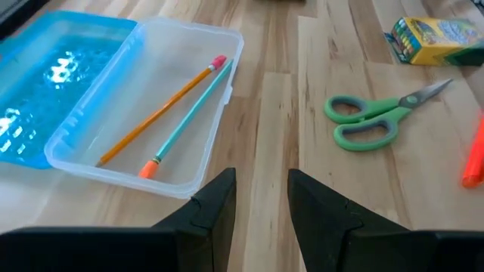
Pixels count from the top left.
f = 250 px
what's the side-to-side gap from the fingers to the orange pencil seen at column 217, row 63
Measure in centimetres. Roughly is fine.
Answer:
4cm to the left
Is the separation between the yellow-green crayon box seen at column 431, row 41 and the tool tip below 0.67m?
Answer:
Yep
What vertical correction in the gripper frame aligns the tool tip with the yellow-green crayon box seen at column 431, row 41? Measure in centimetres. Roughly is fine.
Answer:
7cm up
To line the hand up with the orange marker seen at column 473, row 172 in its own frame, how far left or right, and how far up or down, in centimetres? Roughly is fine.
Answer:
21cm to the right / 6cm down
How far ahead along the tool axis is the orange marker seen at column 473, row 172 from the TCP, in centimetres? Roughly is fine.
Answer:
11cm
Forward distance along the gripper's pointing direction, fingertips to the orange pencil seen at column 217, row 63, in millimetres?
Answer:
225mm
